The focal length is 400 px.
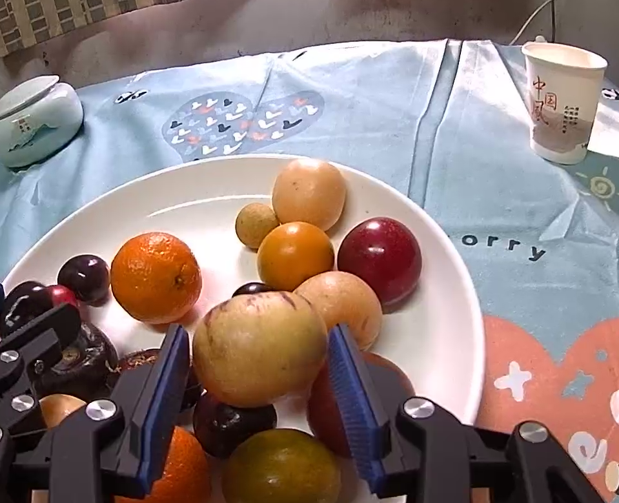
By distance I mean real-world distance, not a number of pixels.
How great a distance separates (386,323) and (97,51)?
1.173 metres

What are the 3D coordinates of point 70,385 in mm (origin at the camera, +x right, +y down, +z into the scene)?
(-104, 62, 147)

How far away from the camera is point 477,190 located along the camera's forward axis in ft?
0.826

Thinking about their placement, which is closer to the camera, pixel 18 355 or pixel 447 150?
pixel 18 355

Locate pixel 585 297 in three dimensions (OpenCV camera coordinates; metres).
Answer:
(0.152, 0.027, 0.177)

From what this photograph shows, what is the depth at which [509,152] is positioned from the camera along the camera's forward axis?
0.282 meters

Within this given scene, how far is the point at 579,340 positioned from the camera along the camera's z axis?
0.162 meters

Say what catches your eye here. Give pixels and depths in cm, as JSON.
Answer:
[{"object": "red plum", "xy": [380, 257], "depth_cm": 17.7}, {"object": "speckled yellow fruit", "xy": [261, 351], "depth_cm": 11.3}]

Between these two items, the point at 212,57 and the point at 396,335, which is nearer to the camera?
the point at 396,335

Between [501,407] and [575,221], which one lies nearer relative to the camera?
[501,407]

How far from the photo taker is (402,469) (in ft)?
0.216

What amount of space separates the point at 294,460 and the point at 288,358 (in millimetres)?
33

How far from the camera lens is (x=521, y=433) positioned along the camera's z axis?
0.069 meters

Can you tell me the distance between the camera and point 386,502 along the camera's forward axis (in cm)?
11.5

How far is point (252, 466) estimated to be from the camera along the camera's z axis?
110 mm

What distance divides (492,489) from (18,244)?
0.358 meters

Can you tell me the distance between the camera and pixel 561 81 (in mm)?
223

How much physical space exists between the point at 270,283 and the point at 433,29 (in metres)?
0.931
